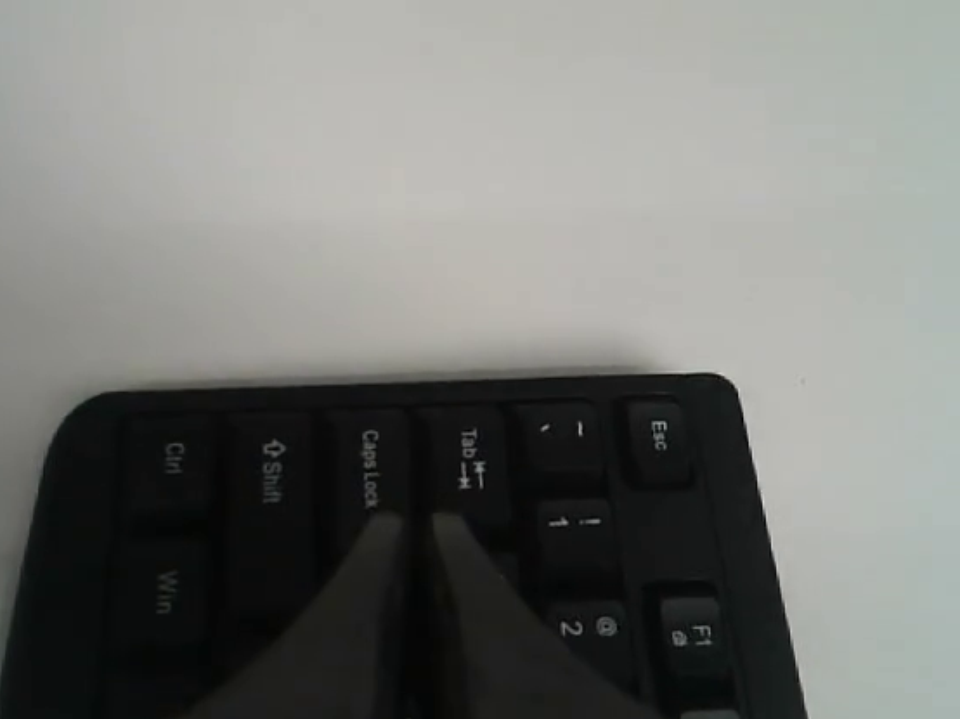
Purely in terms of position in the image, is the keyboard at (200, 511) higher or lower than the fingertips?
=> Higher.
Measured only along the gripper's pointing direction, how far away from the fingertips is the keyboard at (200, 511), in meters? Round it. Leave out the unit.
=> 0.04
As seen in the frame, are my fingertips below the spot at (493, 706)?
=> No.
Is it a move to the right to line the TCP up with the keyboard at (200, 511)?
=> No.
